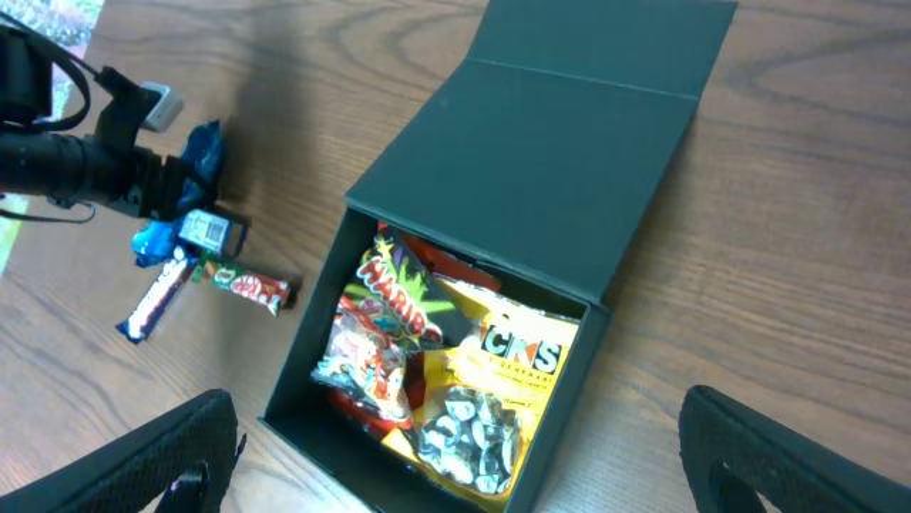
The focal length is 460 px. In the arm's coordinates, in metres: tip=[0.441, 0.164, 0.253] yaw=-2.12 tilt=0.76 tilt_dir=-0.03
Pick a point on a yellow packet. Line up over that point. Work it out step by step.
Yellow packet: at (491, 376)
Where the gripper would land: (608, 376)
Offset right in the image ~ -0.071 m
Offset up in the image ~ 0.000 m
Image right, in the arm's axes = (cos(yaw), sin(yaw)) = (cos(-2.12), sin(-2.12)) = (-0.522, -0.853)
Image up, in the arm's axes = (-sin(yaw), cos(yaw)) = (0.853, -0.522)
Move = offset right * image right + offset up * image up = -0.071 * (-0.522, -0.853) + 0.000 * (0.853, -0.522) = (0.037, 0.061) m
Goal = tip + move = (0.441, 0.164) + (0.037, 0.061) = (0.478, 0.225) m
Distance to move = sqrt(0.037**2 + 0.061**2) = 0.071 m
Lined up before moving (within 0.02 m)? 0.071 >= 0.02, so no
